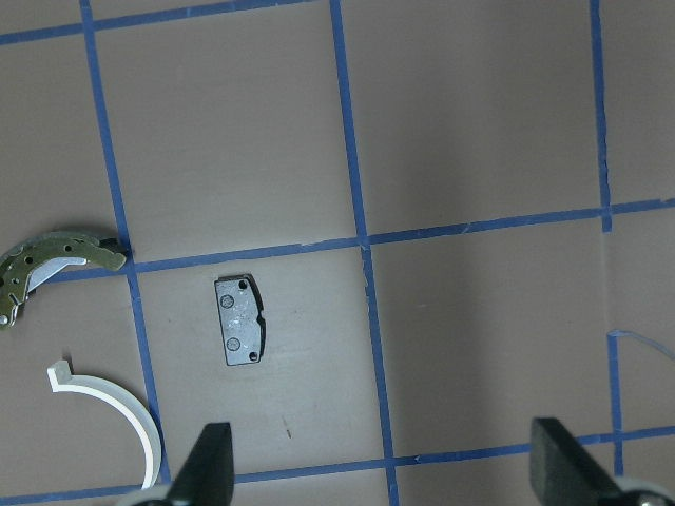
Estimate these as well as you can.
Operator: Need depth of the surface at (227, 51) from the camera.
Robot: Around 46.9 cm.
Operator: How far away does the surface at (90, 157) sit from the point where this was shot?
Robot: Around 48.3 cm.
Operator: depth of the surface at (551, 250)
Robot: Around 48.9 cm.
Operator: What's the camera's distance to the surface at (585, 25)?
Robot: Around 46.3 cm.
Operator: Need depth of the surface at (6, 194) from the camera.
Robot: Around 48.8 cm.
